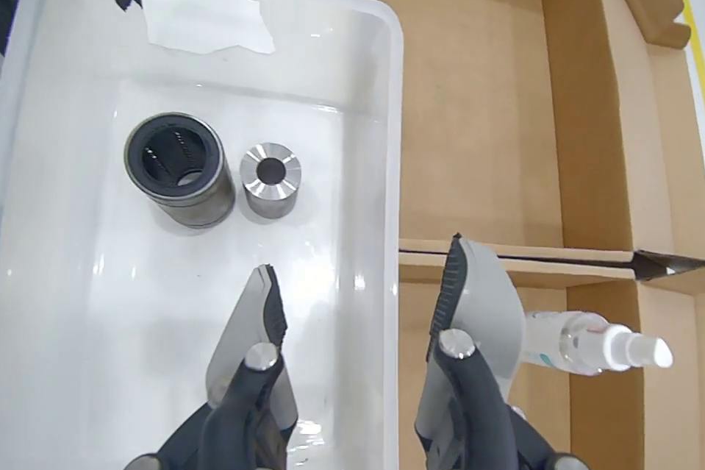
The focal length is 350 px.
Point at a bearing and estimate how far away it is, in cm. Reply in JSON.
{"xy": [175, 170], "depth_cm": 23.5}
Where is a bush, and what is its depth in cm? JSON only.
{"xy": [272, 178], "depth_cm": 22.8}
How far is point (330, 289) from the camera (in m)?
0.276
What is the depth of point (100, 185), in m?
0.240
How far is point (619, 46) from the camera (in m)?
0.306
